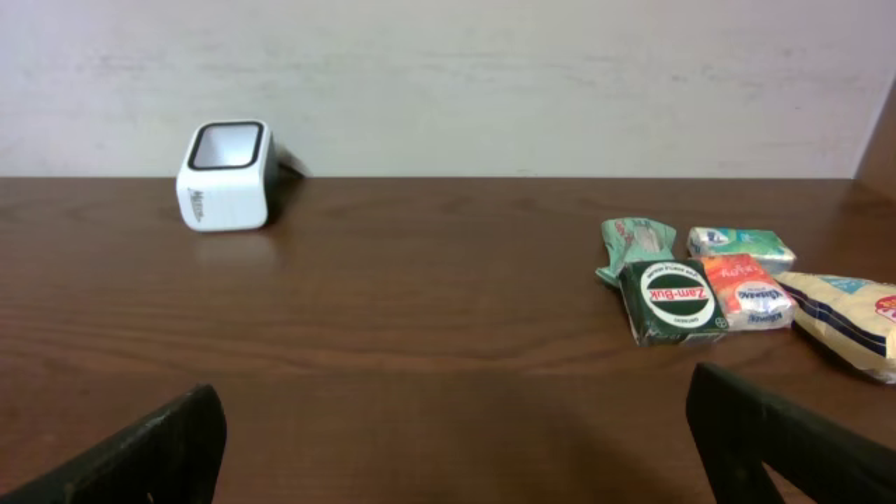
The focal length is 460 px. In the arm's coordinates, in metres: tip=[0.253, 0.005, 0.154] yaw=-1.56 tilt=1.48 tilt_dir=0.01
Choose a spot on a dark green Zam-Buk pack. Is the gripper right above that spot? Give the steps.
Dark green Zam-Buk pack: pixel (674, 307)
Where the gripper would land: below the picture
Gap right in the picture ≈ 0.170 m
Gap up in the picture ≈ 0.208 m
Picture right, in the arm's axes = (cos(yaw), sin(yaw)) = (cos(-1.56), sin(-1.56)) = (0.011, -1.000)
Picture up, in the arm's axes = (-sin(yaw), cos(yaw)) = (1.000, 0.011)
Move = gap right · picture right + gap up · picture up = 0.170 · (0.011, -1.000) + 0.208 · (1.000, 0.011) = (0.210, -0.168) m
Target = tip + move = (0.253, 0.005) + (0.210, -0.168) = (0.463, -0.163) m
Length of the move = √(0.210² + (-0.168)²) = 0.269 m
Lined up (within 0.02 m)? 0.269 ≥ 0.02, so no
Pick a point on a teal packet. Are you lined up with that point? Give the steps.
Teal packet: pixel (639, 238)
Where the gripper would land: below the picture
Gap right in the picture ≈ 0.177 m
Gap up in the picture ≈ 0.304 m
Picture right, in the arm's axes = (cos(yaw), sin(yaw)) = (cos(-1.56), sin(-1.56)) = (0.011, -1.000)
Picture up, in the arm's axes = (-sin(yaw), cos(yaw)) = (1.000, 0.011)
Move = gap right · picture right + gap up · picture up = 0.177 · (0.011, -1.000) + 0.304 · (1.000, 0.011) = (0.306, -0.174) m
Target = tip + move = (0.253, 0.005) + (0.306, -0.174) = (0.559, -0.169) m
Length of the move = √(0.306² + (-0.174)²) = 0.352 m
Lined up (within 0.02 m)? 0.352 ≥ 0.02, so no
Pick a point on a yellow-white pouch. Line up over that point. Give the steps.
Yellow-white pouch: pixel (844, 305)
Where the gripper would land: below the picture
Gap right in the picture ≈ 0.273 m
Gap up in the picture ≈ 0.186 m
Picture right, in the arm's axes = (cos(yaw), sin(yaw)) = (cos(-1.56), sin(-1.56)) = (0.011, -1.000)
Picture up, in the arm's axes = (-sin(yaw), cos(yaw)) = (1.000, 0.011)
Move = gap right · picture right + gap up · picture up = 0.273 · (0.011, -1.000) + 0.186 · (1.000, 0.011) = (0.189, -0.271) m
Target = tip + move = (0.253, 0.005) + (0.189, -0.271) = (0.442, -0.266) m
Length of the move = √(0.189² + (-0.271)²) = 0.330 m
Lined up already (within 0.02 m)? 0.330 ≥ 0.02, so no
